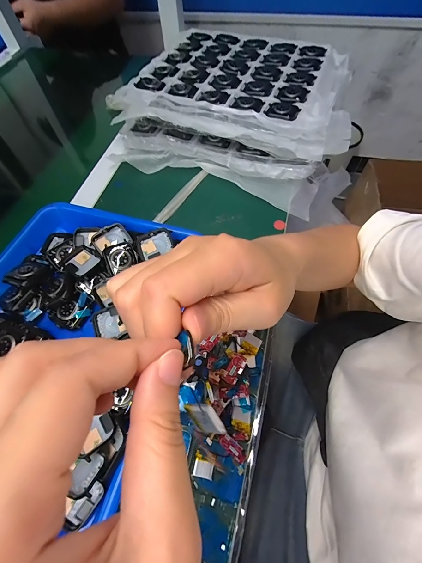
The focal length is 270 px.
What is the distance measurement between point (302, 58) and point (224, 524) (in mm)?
619

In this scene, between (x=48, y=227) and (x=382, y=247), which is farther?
(x=48, y=227)

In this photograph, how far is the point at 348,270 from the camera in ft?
0.963

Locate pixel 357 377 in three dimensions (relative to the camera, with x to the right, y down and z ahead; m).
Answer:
(0.149, 0.098, 0.275)

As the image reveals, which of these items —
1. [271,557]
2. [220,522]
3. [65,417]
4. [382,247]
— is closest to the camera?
[65,417]

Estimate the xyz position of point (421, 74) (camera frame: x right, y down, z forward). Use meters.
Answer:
(0.584, -0.574, 0.753)

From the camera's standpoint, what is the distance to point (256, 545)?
361 millimetres

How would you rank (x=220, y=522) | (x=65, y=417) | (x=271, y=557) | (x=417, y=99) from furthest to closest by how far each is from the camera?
(x=417, y=99) > (x=271, y=557) > (x=220, y=522) > (x=65, y=417)

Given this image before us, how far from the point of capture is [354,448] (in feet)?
0.833

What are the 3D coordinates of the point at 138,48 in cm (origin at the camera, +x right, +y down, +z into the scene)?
(-27.5, -87.9, 102.4)

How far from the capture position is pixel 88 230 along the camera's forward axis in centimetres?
34.9

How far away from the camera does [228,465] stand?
0.836 ft

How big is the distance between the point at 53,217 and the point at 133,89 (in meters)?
0.240

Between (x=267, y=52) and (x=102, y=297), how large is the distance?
486 mm

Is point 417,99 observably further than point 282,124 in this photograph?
Yes

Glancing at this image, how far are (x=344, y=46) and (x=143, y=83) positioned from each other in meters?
0.669

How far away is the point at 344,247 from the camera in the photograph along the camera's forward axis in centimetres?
27.8

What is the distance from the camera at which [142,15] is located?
3.042 ft

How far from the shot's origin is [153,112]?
0.414 metres

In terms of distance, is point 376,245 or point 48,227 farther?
point 48,227

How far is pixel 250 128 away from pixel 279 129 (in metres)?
0.043

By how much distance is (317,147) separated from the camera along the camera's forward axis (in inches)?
14.90

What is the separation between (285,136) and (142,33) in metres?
0.977
